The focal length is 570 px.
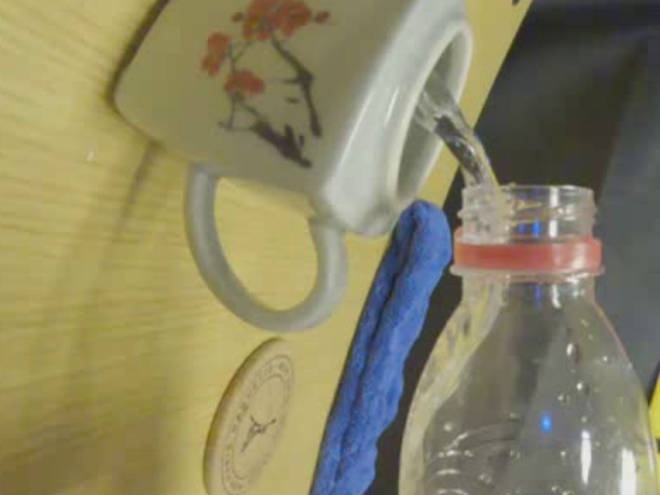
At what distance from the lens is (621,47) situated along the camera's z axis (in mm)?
720

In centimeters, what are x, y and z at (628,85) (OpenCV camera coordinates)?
(41.9, -28.7, 69.8)

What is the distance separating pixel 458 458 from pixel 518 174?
2.156 ft

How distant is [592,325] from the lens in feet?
0.327

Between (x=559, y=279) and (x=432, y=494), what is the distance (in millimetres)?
57

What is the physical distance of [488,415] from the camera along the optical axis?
9.7cm

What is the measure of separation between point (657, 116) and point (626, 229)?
8.37 inches

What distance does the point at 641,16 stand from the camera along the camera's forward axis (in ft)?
2.408

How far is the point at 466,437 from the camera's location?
98 millimetres

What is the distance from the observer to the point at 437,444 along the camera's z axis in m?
0.103

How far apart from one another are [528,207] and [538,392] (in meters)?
0.042

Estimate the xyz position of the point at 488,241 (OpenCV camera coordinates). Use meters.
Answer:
(0.032, -0.001, 0.107)

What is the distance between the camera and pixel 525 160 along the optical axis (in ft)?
2.294

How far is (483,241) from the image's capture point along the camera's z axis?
10.8 cm

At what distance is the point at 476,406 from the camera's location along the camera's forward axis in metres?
0.099

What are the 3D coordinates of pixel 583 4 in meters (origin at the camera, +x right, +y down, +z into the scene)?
(0.375, -0.471, 0.761)
